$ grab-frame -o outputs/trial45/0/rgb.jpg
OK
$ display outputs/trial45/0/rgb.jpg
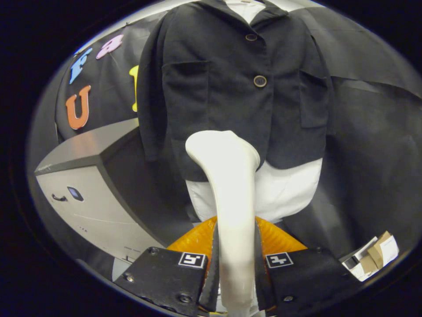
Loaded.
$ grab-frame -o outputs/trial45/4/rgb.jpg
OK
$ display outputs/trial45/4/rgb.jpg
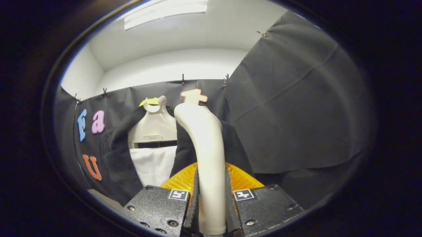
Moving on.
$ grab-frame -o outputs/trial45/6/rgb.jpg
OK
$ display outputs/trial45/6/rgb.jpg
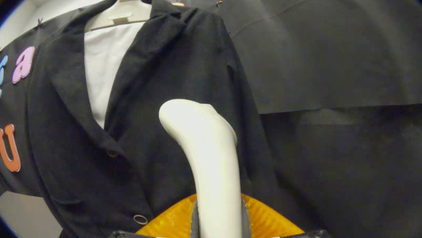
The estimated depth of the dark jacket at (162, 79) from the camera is 225 millimeters.
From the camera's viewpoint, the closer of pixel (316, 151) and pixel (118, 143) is pixel (118, 143).
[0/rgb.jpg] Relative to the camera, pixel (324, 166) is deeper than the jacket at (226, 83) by 338 millimeters.
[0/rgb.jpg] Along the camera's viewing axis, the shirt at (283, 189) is 276 millimeters out.
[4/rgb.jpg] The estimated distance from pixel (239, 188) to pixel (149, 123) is 233 millimeters.
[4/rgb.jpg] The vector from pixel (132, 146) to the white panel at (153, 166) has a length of 71 millimeters.
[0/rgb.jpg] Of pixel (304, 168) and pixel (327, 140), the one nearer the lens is pixel (304, 168).
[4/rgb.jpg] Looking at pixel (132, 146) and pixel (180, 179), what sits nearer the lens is pixel (180, 179).
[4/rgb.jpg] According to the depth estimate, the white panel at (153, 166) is 168 millimeters from the camera.
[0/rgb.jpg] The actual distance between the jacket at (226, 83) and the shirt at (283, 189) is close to 270 millimeters.
